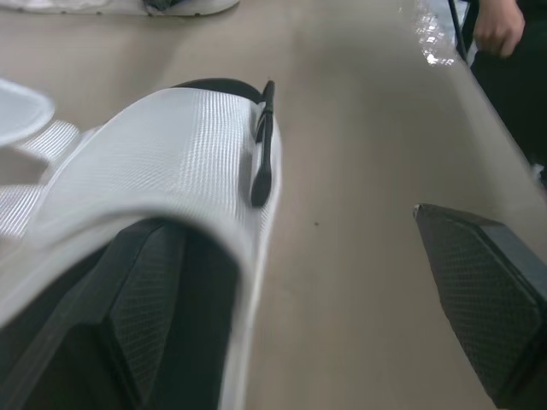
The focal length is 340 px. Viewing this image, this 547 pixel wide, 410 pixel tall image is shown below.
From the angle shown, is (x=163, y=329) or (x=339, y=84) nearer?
(x=163, y=329)

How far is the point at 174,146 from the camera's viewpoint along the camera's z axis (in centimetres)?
11.7

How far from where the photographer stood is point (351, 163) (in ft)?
0.64

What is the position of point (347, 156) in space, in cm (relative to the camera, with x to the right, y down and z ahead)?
(4.2, -2.7, 19.7)

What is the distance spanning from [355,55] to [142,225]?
0.818 ft

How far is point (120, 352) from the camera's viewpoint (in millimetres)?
59

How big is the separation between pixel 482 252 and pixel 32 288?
0.11m

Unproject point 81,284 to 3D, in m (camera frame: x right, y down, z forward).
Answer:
(-0.036, 0.015, 0.062)

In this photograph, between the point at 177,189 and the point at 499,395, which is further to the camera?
the point at 177,189

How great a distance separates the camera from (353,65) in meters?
0.26

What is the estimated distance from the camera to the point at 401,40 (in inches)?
11.23

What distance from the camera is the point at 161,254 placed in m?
0.08

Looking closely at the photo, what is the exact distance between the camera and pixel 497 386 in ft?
0.21

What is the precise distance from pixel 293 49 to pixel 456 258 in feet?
0.81

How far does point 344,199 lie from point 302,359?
0.08 metres

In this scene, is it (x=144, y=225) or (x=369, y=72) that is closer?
(x=144, y=225)

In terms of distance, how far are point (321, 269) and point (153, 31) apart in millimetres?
281

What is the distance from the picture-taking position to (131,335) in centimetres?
6.2

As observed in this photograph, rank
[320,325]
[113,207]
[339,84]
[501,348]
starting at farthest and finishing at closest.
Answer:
[339,84] → [320,325] → [113,207] → [501,348]

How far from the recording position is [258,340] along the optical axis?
0.438 ft

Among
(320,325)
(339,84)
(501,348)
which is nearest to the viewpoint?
(501,348)

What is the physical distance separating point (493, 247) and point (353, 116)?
6.61 inches

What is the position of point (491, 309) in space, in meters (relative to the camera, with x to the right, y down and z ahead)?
(0.042, 0.021, 0.066)
